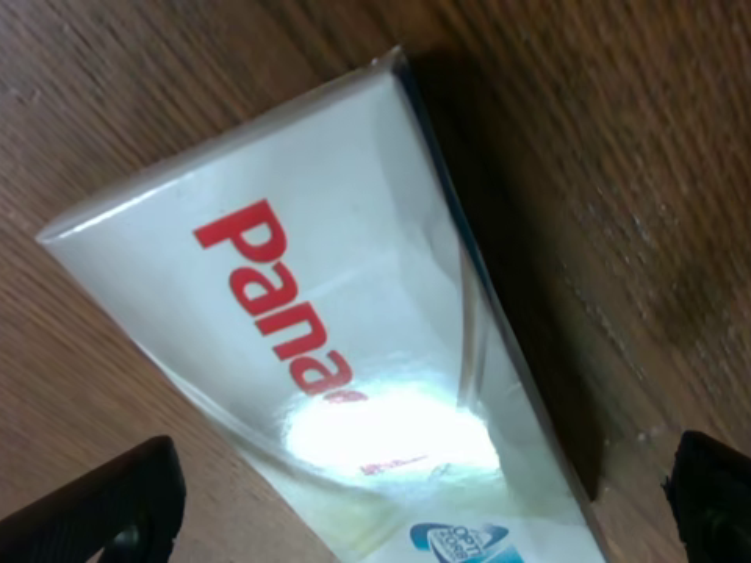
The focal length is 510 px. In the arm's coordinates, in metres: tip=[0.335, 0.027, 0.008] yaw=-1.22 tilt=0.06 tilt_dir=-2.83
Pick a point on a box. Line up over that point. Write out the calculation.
Box: at (321, 313)
Where the gripper would land: (426, 462)
Gap right in the picture ≈ -0.013 m
Gap up in the picture ≈ 0.039 m
Picture right, in the arm's axes = (cos(yaw), sin(yaw)) = (cos(-1.22), sin(-1.22)) = (0.344, -0.939)
Picture up, in the arm's axes = (-sin(yaw), cos(yaw)) = (0.939, 0.344)
Move = gap right × picture right + gap up × picture up = -0.013 × (0.344, -0.939) + 0.039 × (0.939, 0.344) = (0.032, 0.026) m
Target = tip + move = (0.335, 0.027) + (0.032, 0.026) = (0.367, 0.053) m
Length of the move = √(0.032² + 0.026²) = 0.041 m
Lined up to begin with (within 0.02 m)? 0.041 ≥ 0.02, so no
